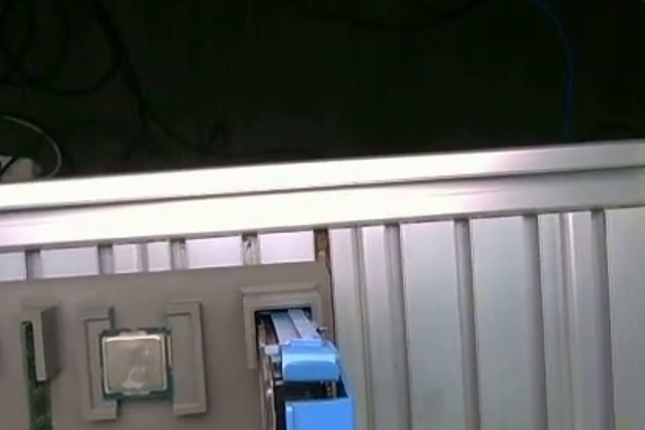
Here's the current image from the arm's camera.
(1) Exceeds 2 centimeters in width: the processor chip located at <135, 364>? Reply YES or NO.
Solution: YES
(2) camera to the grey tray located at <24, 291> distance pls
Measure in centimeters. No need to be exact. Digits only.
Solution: 33
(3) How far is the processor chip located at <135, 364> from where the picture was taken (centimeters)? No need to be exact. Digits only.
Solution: 32
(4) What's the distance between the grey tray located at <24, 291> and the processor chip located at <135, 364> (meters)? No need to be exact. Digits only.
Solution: 0.07
